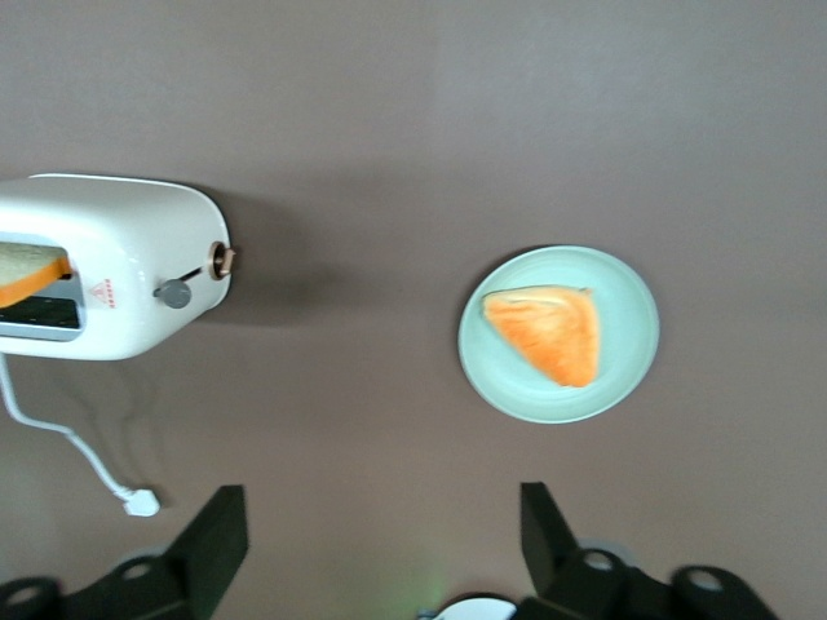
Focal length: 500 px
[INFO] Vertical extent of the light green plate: 1.8 cm
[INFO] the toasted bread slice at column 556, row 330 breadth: 9.8 cm
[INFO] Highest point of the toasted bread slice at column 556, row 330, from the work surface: 4.6 cm
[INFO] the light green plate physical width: 20.4 cm
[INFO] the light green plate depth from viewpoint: 51.1 cm
